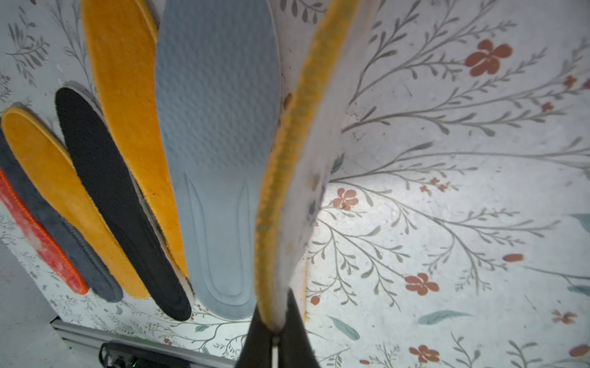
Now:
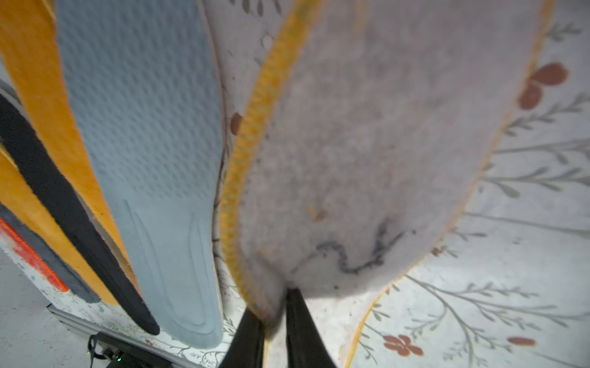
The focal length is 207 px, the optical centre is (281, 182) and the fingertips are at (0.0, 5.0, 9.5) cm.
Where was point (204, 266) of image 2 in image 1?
[249, 231]
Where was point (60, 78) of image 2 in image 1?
[148, 74]
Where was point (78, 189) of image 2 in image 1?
[134, 172]
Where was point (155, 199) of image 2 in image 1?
[213, 170]
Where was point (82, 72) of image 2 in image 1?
[171, 67]
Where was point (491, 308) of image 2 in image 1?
[487, 231]
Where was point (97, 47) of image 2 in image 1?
[187, 49]
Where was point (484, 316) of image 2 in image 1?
[483, 240]
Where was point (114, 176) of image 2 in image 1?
[180, 152]
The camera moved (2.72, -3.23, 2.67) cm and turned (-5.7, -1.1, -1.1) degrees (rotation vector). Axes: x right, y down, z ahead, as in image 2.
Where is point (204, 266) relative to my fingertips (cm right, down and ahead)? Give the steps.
In image 1: (249, 231)
Lens distortion: small
Corrected for the turn = (249, 231) rotated by (5.7, 1.1, 1.1) degrees = (253, 209)
Disparity in y = 209 - 266 = -57 px
Pixels from centre = 209 - 182 = 27 px
Depth = (focal length · move down - pixels from centre · move ahead) / disparity = (207 · (-3.23) - 27 · 2.67) / (-57) = (-668.61 - 72.09) / (-57) = -740.7 / (-57) = 13.0 cm
Right of the camera ≈ -4.8 cm
Down from the camera ≈ 4.9 cm
From the fingertips = (right, down, depth) - fingertips = (-4.8, 4.9, 13.0) - (0.0, 5.0, 9.5) = (-4.8, -0.1, 3.5) cm
Between the fingers? no
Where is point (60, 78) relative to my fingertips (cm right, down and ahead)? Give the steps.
In image 1: (148, 74)
Lens distortion: small
Corrected for the turn = (148, 74) rotated by (5.7, 1.1, 1.1) degrees = (148, 45)
Disparity in x = 148 - 60 = 88 px
Pixels from centre = 148 - 281 = -133 px
Depth = (focal length · move right - pixels from centre · move ahead) / disparity = (207 · 2.72 - (-133) · 2.67) / 88 = (563.04 - (-355.11)) / 88 = 918.15 / 88 = 10.4 cm
Right of the camera ≈ -11.1 cm
Down from the camera ≈ -4.9 cm
From the fingertips = (right, down, depth) - fingertips = (-11.1, -4.9, 10.4) - (0.0, 5.0, 9.5) = (-11.1, -9.9, 0.9) cm
Between the fingers? no
